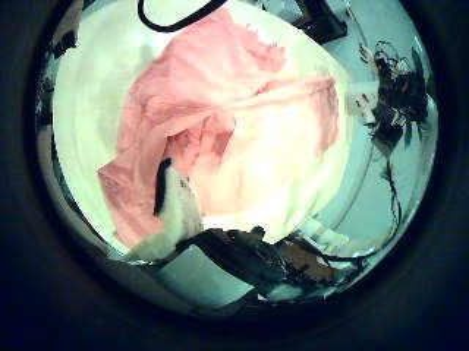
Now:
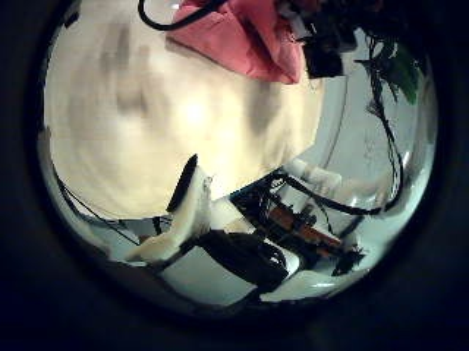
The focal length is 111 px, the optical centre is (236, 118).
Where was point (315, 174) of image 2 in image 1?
[326, 236]
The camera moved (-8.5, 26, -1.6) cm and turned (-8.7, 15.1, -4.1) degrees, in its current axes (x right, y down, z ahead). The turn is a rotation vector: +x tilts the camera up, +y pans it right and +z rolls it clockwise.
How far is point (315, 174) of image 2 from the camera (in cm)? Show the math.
In image 1: (326, 236)
Lens distortion: too large to triangulate
Depth ~ 40.6 cm
